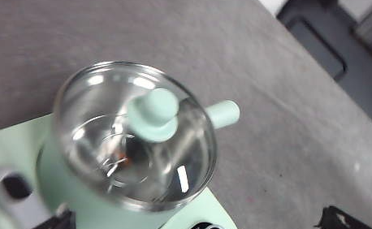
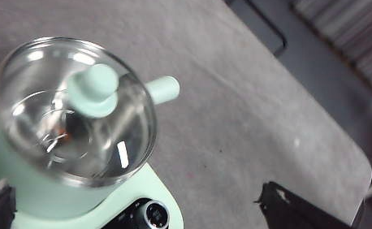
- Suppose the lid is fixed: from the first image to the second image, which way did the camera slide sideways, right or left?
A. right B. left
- A.
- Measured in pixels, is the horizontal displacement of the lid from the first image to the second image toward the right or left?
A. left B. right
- A.
